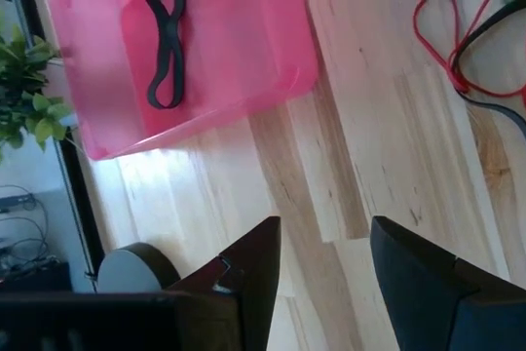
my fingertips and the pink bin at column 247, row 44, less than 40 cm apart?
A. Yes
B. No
A.
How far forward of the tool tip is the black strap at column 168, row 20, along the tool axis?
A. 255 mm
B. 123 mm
A.
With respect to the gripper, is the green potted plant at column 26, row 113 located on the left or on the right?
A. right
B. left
B.
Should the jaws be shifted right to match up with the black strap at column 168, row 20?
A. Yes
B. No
B.
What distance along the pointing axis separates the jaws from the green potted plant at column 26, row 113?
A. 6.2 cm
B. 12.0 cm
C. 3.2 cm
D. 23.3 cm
D.
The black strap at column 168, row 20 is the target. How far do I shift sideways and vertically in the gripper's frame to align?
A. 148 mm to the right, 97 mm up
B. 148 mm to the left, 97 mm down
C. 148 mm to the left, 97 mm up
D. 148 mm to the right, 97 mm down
C.
